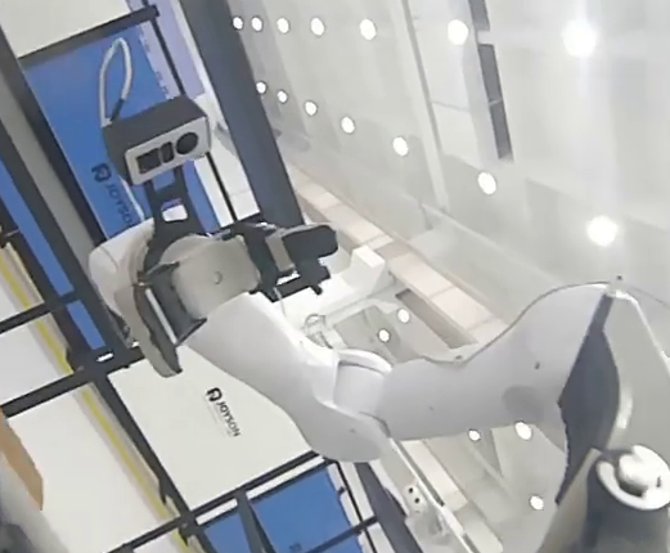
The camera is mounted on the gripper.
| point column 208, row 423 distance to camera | 373 centimeters |
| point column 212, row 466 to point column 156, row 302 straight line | 372 centimeters |
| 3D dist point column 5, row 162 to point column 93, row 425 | 264 centimeters |
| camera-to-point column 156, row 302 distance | 38 centimeters |
